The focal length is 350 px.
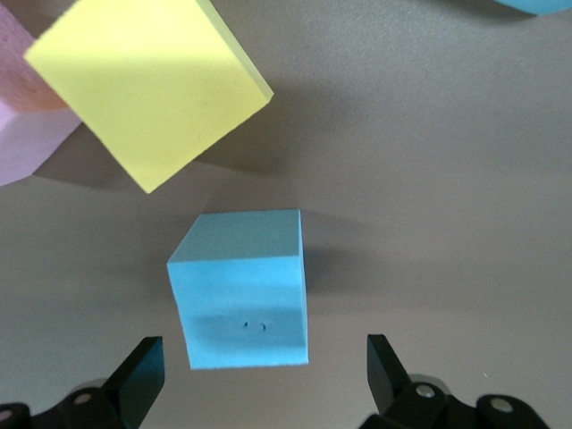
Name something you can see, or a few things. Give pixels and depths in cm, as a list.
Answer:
- yellow cube [147,85]: 12.1 cm

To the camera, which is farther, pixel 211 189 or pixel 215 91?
pixel 211 189

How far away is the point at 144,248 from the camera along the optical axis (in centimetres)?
21.1

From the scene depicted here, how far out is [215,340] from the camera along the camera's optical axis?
0.525 feet

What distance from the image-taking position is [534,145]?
0.183 metres

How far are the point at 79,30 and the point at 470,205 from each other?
20.0 cm

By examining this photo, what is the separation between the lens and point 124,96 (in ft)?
0.401

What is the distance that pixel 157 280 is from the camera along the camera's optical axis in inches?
8.62

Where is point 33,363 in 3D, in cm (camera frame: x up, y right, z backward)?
(-10.7, -18.5, -24.8)

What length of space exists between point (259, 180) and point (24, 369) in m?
0.228

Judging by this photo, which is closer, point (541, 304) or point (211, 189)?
point (211, 189)

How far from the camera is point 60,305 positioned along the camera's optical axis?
228 mm

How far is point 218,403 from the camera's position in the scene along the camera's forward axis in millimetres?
259

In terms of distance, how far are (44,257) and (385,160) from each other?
215mm

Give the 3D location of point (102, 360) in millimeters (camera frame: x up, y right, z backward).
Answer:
(-104, -133, -246)

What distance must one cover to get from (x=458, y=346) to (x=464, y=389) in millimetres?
41

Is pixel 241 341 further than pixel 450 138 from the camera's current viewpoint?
No

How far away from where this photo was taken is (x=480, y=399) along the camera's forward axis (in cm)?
9.9
